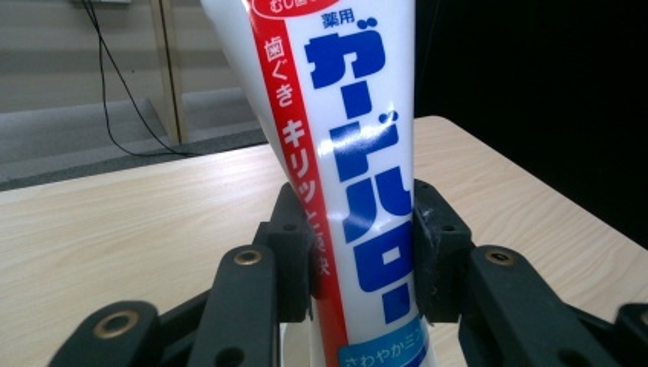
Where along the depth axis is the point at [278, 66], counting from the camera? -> 0.075 m
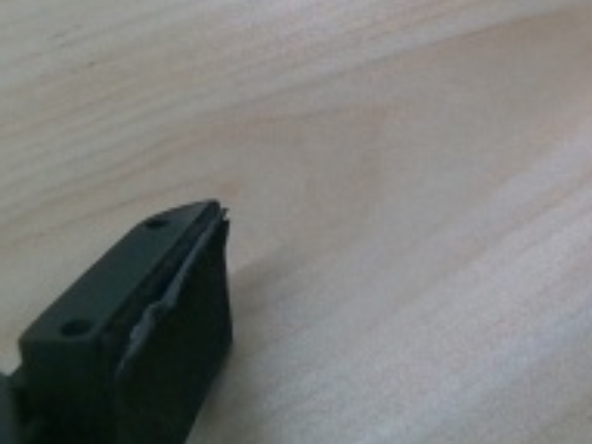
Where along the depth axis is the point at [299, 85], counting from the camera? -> 0.129 m
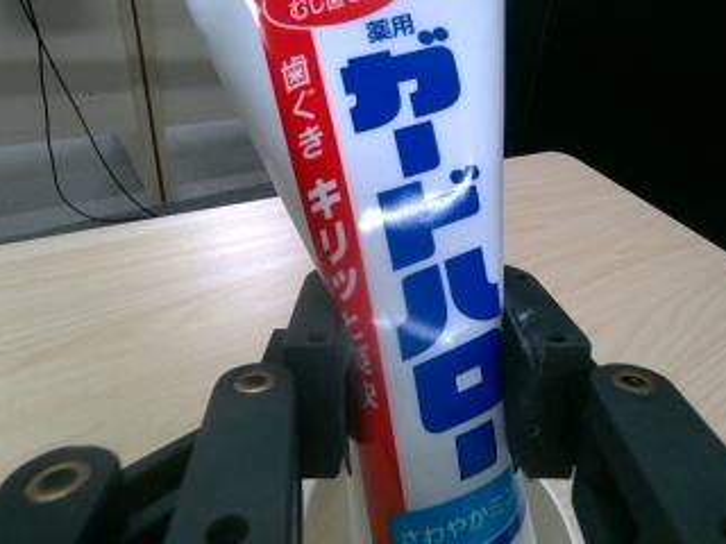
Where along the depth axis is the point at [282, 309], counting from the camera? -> 0.314 m
